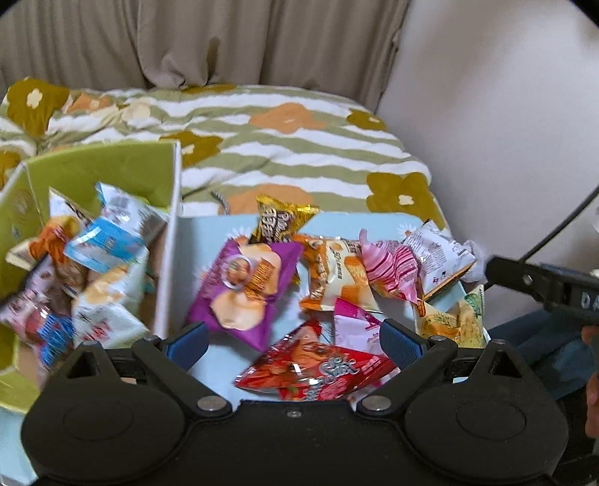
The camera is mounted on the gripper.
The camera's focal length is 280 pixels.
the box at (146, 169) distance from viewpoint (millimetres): 314
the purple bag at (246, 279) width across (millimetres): 76
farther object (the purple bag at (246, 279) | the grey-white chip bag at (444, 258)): grey-white chip bag
